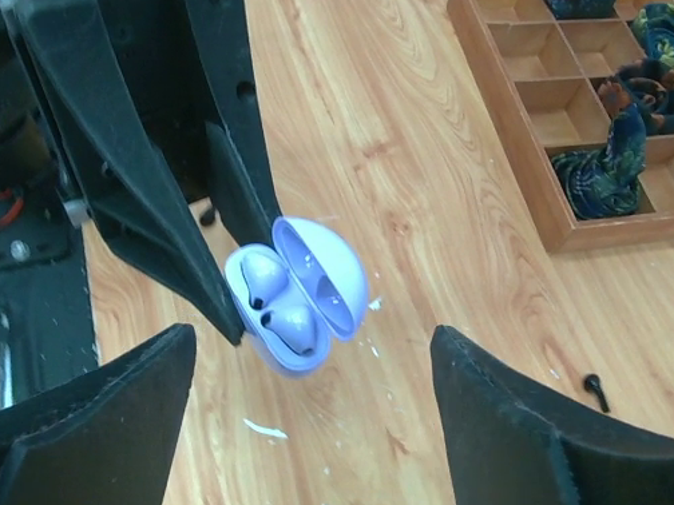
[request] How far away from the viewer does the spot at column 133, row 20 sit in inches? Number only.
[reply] 6.8
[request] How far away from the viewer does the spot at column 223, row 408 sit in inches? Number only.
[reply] 15.3
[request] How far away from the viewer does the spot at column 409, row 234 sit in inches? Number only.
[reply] 19.0
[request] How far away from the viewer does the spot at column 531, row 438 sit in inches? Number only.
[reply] 3.0
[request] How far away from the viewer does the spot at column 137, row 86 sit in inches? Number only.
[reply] 7.3
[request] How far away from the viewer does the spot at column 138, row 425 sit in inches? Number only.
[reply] 4.2
